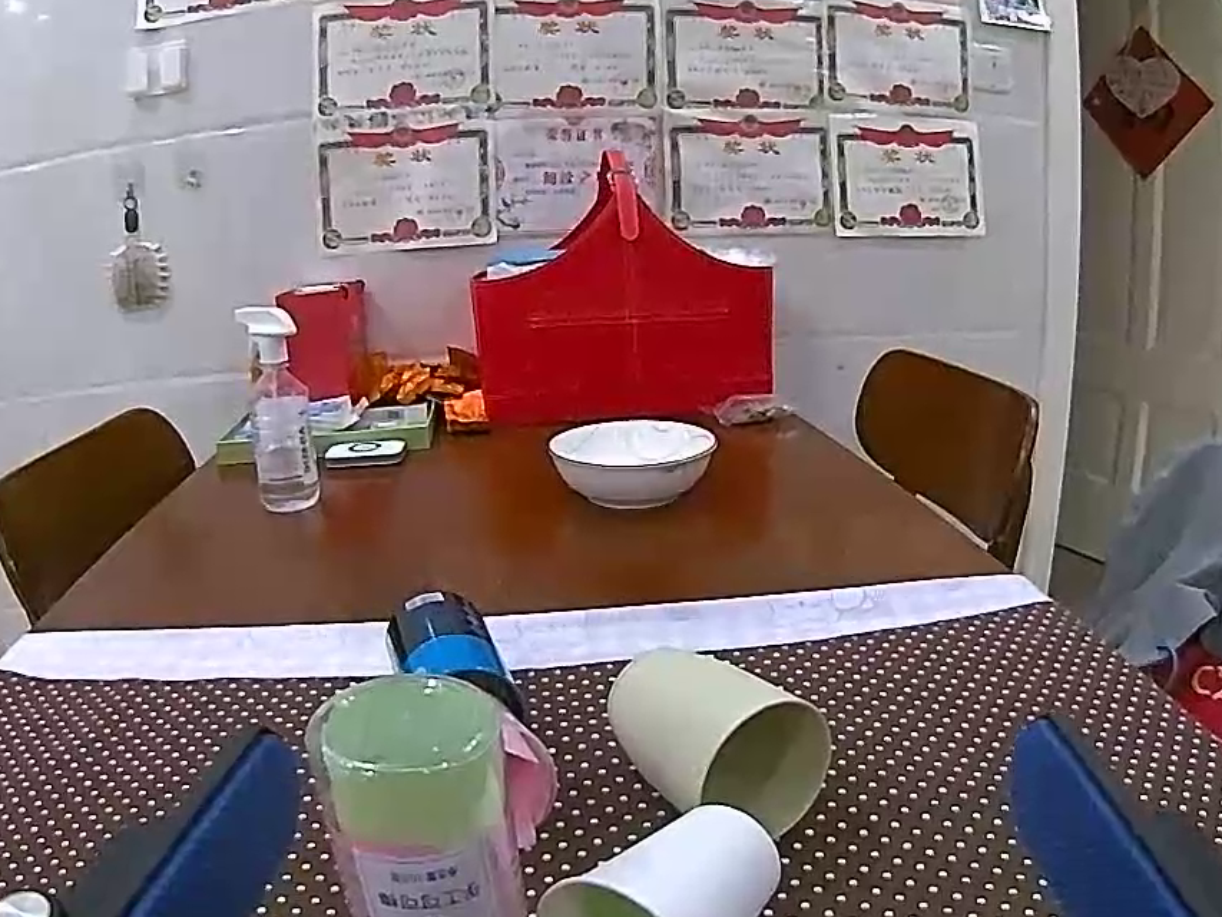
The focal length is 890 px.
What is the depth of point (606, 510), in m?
0.863
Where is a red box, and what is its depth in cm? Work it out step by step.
Pixel: (635, 325)
Edges: (473, 296), (772, 275)
Apparent size = sqrt((772 - 473)^2 + (296 - 275)^2) = 300 px
Real size ≈ 41.0 cm
Distance from the camera = focal length * real size / apparent size = 890 * 41.0 / 300 = 121.6 cm
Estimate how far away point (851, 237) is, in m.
1.412
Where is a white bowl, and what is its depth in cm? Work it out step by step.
Pixel: (603, 474)
Edges: (556, 464), (708, 464)
Apparent size = 708 - 556 = 152 px
Real size ≈ 14.7 cm
Distance from the camera = focal length * real size / apparent size = 890 * 14.7 / 152 = 86.1 cm
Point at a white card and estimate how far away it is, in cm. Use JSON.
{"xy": [731, 53], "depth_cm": 129.3}
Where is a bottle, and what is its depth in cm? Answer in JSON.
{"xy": [277, 396], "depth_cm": 86.8}
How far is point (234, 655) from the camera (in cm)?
57.9
